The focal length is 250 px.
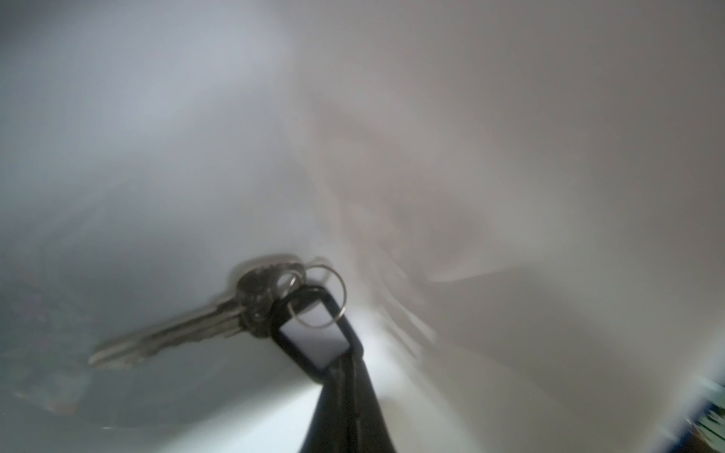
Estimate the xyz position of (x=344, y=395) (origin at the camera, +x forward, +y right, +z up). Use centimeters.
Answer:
(7.4, -0.3, -4.6)

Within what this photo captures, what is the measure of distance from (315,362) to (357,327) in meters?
0.021

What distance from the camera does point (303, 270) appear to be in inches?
3.55

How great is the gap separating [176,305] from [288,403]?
0.054 metres

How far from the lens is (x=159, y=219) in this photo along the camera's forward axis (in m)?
0.065

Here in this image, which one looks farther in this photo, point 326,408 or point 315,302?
point 315,302

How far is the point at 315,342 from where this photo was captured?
0.302ft

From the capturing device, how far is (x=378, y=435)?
0.060 metres

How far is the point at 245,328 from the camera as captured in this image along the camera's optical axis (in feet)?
0.280

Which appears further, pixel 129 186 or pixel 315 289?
pixel 315 289

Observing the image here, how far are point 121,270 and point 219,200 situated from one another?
29 millimetres

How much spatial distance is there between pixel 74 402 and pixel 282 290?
6.0cm

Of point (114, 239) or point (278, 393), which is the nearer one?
point (114, 239)

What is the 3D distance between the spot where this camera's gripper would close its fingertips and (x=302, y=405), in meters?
0.025

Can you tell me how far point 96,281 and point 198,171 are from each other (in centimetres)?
3.6

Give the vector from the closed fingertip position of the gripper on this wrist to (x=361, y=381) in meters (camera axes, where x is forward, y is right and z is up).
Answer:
(-0.017, 0.002, 0.005)

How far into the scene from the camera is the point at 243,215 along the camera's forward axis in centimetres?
7.5

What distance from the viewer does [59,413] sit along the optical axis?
6.8cm

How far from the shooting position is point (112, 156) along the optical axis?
5.5cm

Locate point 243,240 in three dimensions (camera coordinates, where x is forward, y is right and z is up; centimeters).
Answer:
(7.8, -3.4, -0.4)

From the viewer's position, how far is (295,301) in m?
0.090

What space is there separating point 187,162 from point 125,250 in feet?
0.088

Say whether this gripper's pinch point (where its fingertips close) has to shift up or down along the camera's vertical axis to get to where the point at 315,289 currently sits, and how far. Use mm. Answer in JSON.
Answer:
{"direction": "up", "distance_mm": 29}

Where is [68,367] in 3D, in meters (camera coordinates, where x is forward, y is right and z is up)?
(0.066, -0.075, -0.034)
